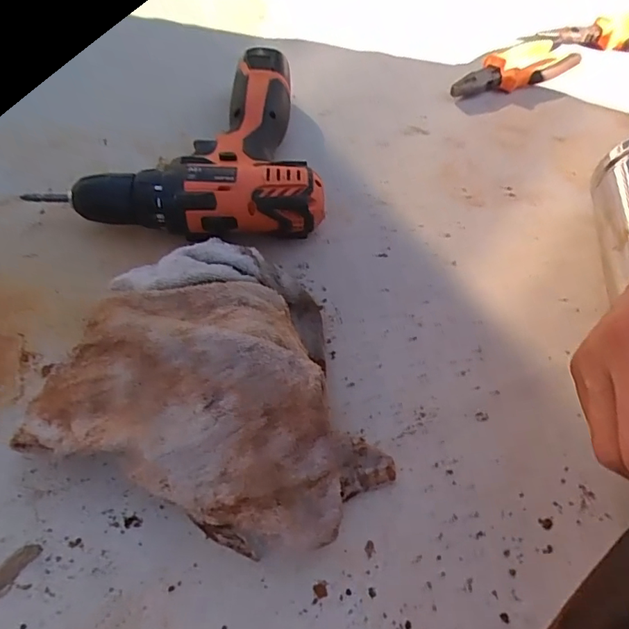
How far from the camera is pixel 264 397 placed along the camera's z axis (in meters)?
0.285

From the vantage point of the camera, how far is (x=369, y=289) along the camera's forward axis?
39.3cm

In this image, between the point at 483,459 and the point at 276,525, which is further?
the point at 483,459

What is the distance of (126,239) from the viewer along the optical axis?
1.314ft

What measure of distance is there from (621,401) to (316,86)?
1.402 ft

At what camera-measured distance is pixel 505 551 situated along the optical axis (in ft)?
0.975

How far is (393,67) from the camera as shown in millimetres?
561

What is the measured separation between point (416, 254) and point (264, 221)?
0.125 m

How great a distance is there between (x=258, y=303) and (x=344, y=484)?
124 millimetres

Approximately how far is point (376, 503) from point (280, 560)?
0.211ft

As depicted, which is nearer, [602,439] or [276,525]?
[602,439]

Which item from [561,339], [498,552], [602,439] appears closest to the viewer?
[602,439]

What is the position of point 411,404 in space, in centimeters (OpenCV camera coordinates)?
(6.5, 6.0, 34.5)

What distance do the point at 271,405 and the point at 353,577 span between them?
10.7 centimetres

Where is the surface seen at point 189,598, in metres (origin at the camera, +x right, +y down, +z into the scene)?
(-0.067, 0.153, 0.279)

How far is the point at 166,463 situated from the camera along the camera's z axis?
0.884 ft

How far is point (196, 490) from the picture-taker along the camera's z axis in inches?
10.43

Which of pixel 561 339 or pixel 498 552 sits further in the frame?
pixel 561 339

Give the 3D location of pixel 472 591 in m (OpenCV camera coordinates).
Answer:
(0.088, 0.154, 0.286)

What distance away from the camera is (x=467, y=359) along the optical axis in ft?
1.192

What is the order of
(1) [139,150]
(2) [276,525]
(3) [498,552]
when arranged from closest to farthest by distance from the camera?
(2) [276,525] → (3) [498,552] → (1) [139,150]

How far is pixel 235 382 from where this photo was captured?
0.287m

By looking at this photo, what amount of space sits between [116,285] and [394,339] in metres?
0.199
